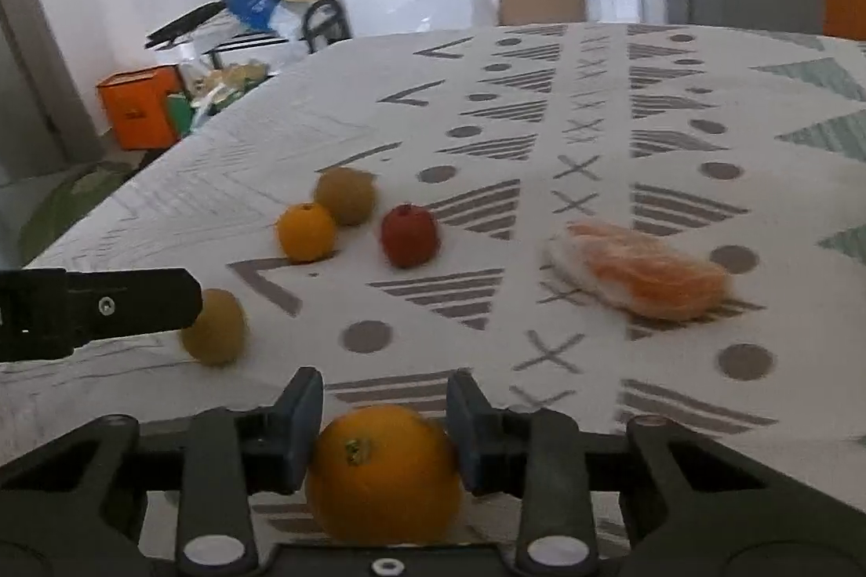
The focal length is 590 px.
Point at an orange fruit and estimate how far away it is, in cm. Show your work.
Pixel: (307, 228)
Endpoints: (300, 204), (314, 261)
Size in the image = sqrt((314 - 300)**2 + (261 - 204)**2) = 59 px
Physical size ~ 2.4 cm
Distance from the camera = focal length * physical size / size in the image = 590 * 2.4 / 59 = 24.0 cm
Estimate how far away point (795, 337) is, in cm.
15.3
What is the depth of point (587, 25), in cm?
41.0
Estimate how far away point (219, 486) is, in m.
0.07
